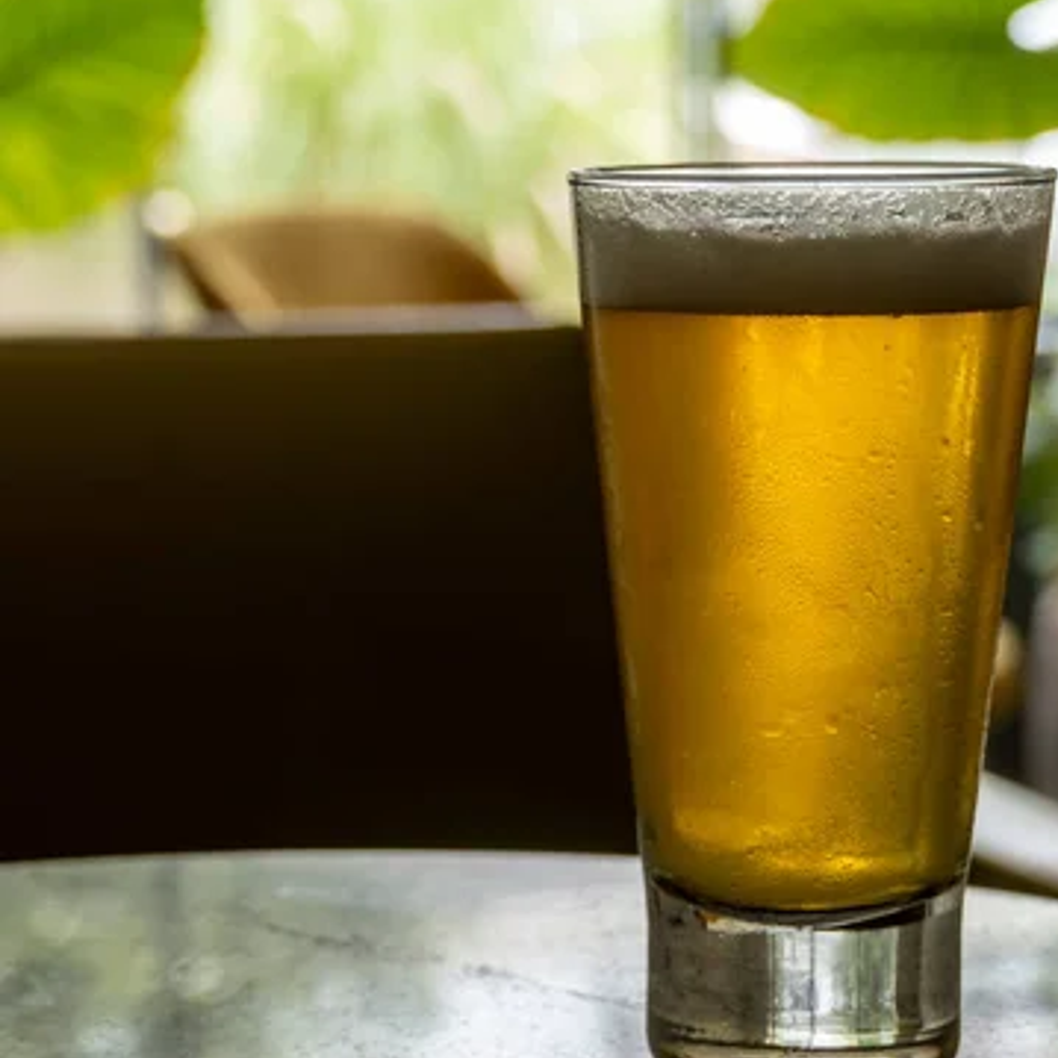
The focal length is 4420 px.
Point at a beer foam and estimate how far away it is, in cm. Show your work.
Location: (811, 240)
Edges: (582, 240), (1047, 234)
Apparent size = sqrt((1047 - 582)^2 + (240 - 234)^2) = 465 px
True size: about 7.7 cm
Depth = focal length * true size / apparent size = 4420 * 7.7 / 465 = 73.2 cm
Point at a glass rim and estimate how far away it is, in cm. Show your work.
Location: (817, 172)
Edges: (570, 178), (1053, 172)
Apparent size = sqrt((1053 - 570)^2 + (178 - 172)^2) = 483 px
True size: about 8.1 cm
Depth = focal length * true size / apparent size = 4420 * 8.1 / 483 = 74.1 cm
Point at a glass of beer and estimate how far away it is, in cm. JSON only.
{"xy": [811, 590], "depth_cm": 73.4}
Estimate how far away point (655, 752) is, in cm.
75.4
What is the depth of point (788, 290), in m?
0.730
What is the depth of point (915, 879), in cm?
74.6
